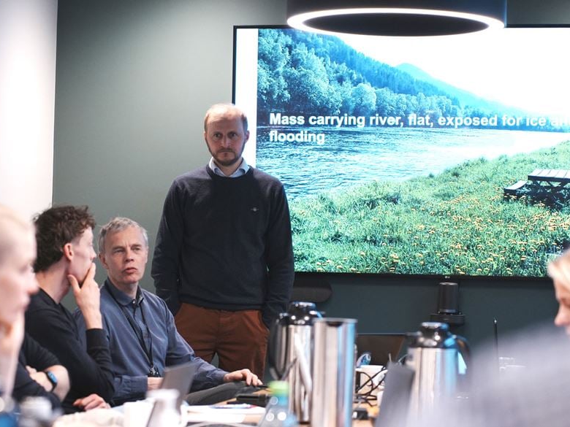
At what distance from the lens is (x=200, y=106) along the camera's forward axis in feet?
21.3

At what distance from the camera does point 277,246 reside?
5684mm

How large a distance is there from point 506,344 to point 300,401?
3.48m

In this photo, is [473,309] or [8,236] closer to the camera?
[8,236]

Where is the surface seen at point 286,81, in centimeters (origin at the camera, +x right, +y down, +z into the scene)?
(1, -81, 637)

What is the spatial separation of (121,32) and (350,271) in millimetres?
2093

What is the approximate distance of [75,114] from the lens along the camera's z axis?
6566 mm

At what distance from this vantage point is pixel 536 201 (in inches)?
245

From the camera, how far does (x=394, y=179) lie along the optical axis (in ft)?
20.7

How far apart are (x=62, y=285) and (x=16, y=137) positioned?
7.27ft

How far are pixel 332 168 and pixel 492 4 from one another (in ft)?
9.40

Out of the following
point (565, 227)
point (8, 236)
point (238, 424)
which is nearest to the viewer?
point (8, 236)

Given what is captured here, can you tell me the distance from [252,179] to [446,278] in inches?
55.4

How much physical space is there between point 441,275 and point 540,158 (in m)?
0.93

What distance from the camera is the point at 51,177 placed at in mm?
6563

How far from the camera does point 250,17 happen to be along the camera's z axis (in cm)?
647

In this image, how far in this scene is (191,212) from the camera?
5671 millimetres

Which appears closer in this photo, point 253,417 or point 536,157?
point 253,417

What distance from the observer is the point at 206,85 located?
6491 millimetres

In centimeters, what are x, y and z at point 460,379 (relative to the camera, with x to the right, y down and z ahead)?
(52, 49, 303)

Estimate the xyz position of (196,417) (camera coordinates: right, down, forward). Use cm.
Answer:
(-27, 63, 320)

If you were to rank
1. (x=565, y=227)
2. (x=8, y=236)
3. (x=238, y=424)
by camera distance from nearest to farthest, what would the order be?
(x=8, y=236), (x=238, y=424), (x=565, y=227)
